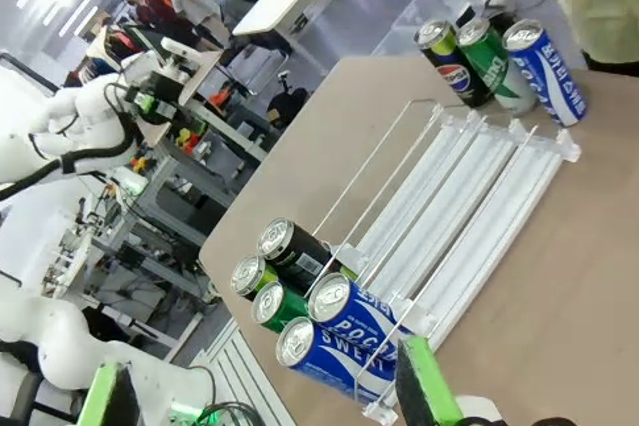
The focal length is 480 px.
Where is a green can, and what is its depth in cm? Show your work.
Pixel: (276, 306)
Opposite edges: (268, 329), (290, 290)
Size in pixels = sqrt((290 - 268)^2 + (329 - 290)^2) = 45 px
Physical size ≈ 4.9 cm
Distance from the camera = focal length * physical size / size in pixels = 480 * 4.9 / 45 = 52.3 cm
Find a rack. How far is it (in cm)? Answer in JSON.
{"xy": [477, 174], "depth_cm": 57.6}
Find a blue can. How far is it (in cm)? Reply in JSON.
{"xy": [343, 309], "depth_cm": 43.4}
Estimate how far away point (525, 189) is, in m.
0.51
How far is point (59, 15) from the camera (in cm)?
416.0
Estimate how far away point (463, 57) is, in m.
0.59
